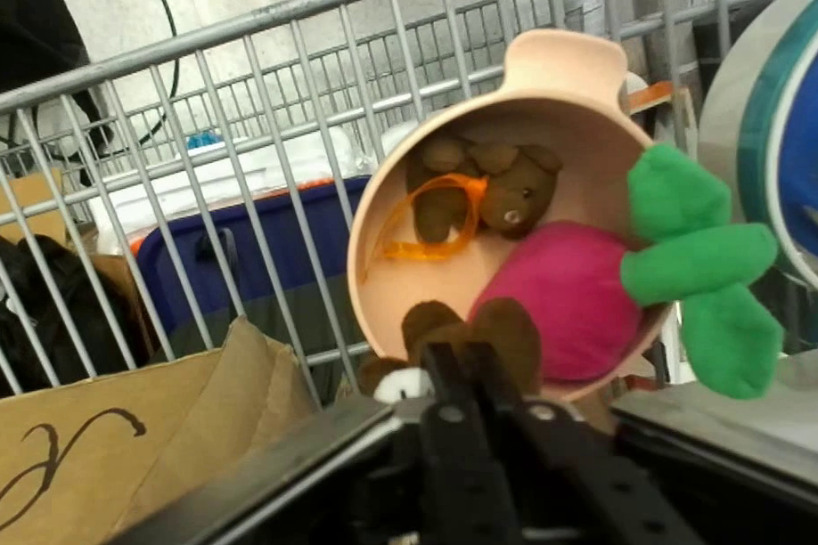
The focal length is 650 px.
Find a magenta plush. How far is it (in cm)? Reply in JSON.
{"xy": [564, 294], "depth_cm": 23.2}
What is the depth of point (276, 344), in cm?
30.8
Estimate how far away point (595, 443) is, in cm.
12.3
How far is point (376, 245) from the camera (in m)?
0.260
